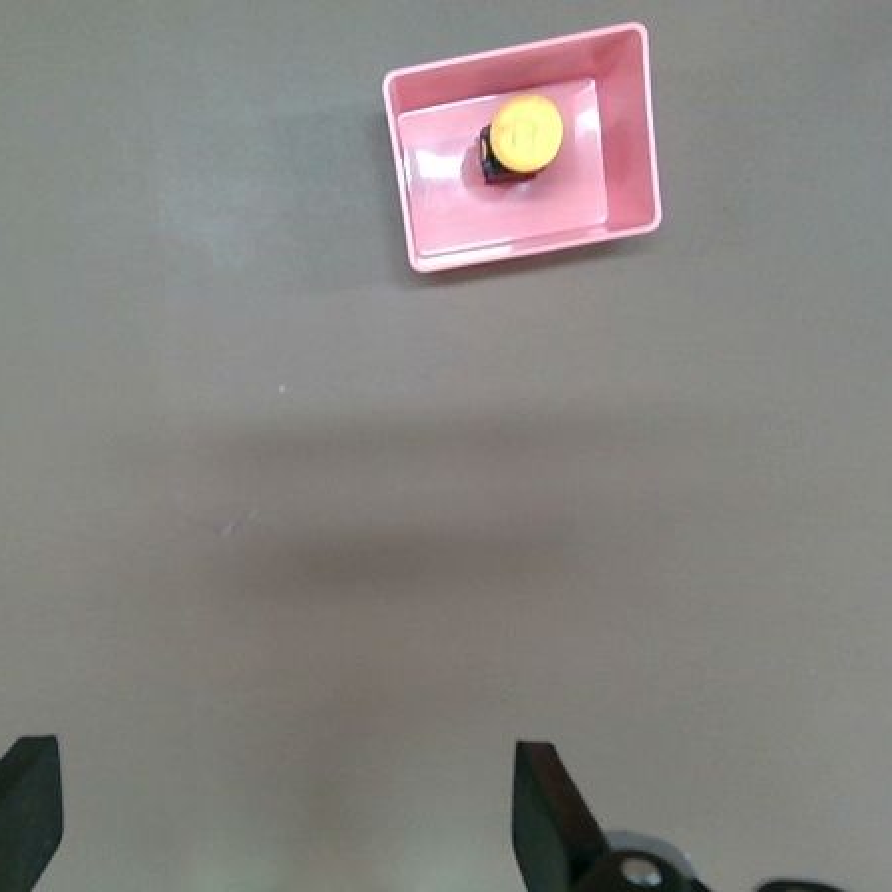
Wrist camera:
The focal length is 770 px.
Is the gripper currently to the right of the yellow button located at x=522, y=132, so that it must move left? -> No
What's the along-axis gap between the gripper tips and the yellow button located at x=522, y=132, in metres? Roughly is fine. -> Approximately 0.28 metres
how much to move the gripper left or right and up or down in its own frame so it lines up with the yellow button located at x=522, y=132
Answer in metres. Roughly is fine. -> Right by 0.11 metres and up by 0.22 metres
